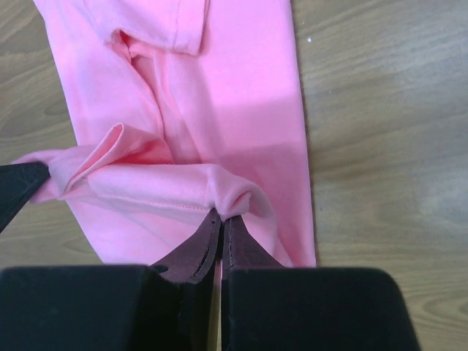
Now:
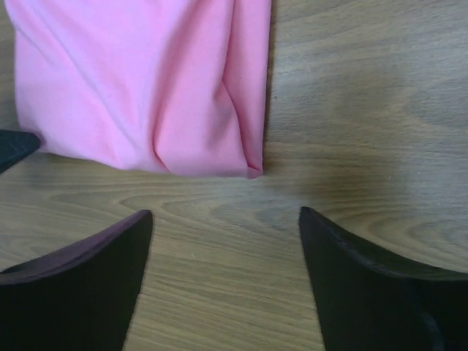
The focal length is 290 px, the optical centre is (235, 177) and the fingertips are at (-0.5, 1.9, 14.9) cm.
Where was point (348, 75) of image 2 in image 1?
[381, 190]
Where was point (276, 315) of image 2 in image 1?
out of view
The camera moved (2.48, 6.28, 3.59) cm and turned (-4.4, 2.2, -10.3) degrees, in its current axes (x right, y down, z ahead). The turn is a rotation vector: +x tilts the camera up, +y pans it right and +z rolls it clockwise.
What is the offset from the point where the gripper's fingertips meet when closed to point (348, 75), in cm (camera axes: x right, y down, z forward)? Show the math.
In image 1: (381, 190)
Lens distortion: small
Corrected for the turn = (381, 190) rotated by (4.4, -2.2, 10.3) degrees = (364, 192)
Shift in y = 192 - 75 = 117 px
Pixels from centre = 192 - 177 = 15 px
Depth = (focal length × move down - pixels from centre × move ahead) / shift = (290 × 6.28 - 15 × 3.59) / 117 = (1821.2 - 53.85) / 117 = 1767.35 / 117 = 15.1 cm
Right of the camera = (x - centre x) × depth / focal length = (348 - 235) × 15.1 / 290 = 5.9 cm
Down from the camera = (y - centre y) × depth / focal length = (75 - 177) × 15.1 / 290 = -5.3 cm
From the fingertips = (right, down, depth) - fingertips = (5.9, -5.3, 15.1) - (-0.5, 1.9, 14.9) = (6.4, -7.2, 0.2) cm
Between the fingers? no
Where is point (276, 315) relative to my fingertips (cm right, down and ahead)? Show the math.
In image 1: out of view, so can't triangulate
Depth ≈ 21.0 cm
Right of the camera = (x - centre x) × depth / focal length = (276 - 235) × 21.0 / 290 = 3.0 cm
Down from the camera = (y - centre y) × depth / focal length = (315 - 177) × 21.0 / 290 = 10.0 cm
From the fingertips = (right, down, depth) - fingertips = (3.0, 10.0, 21.0) - (-0.5, 1.9, 14.9) = (3.5, 8.1, 6.1) cm
Between the fingers? no
